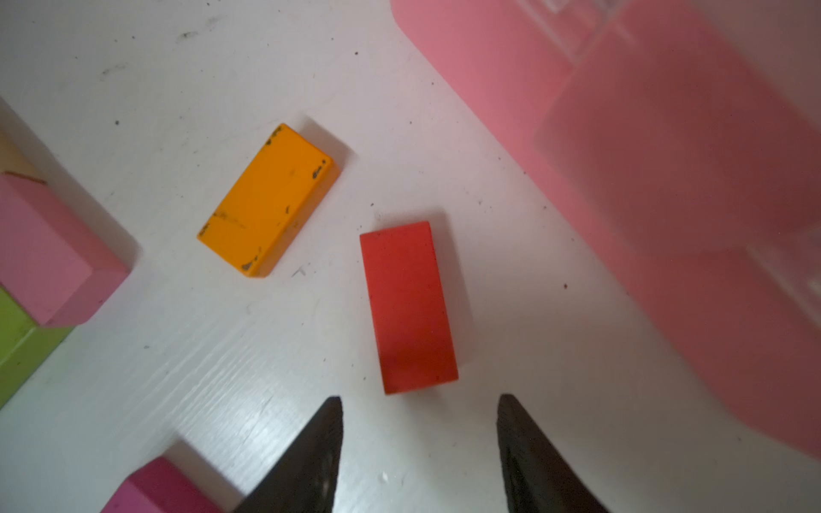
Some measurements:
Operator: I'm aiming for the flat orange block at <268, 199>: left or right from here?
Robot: Left
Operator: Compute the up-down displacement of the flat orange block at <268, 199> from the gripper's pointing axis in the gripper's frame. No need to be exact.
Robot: Up by 2 in
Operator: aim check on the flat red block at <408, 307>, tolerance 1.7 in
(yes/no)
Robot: Yes
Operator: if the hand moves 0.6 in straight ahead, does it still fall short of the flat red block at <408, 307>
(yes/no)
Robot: Yes
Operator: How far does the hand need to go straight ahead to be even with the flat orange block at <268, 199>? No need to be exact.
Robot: ~2 in
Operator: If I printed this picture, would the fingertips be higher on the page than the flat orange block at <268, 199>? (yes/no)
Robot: No
